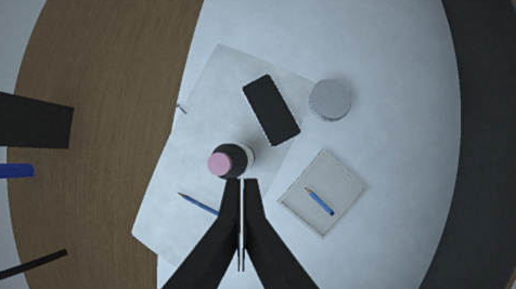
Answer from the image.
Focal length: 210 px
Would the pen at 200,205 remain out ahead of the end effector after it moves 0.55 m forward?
no

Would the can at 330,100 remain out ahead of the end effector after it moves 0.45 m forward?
no

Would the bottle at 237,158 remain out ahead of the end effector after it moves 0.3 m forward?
no

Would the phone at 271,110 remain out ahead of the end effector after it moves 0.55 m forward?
no

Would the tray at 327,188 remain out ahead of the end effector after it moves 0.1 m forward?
yes

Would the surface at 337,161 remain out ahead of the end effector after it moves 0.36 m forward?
no

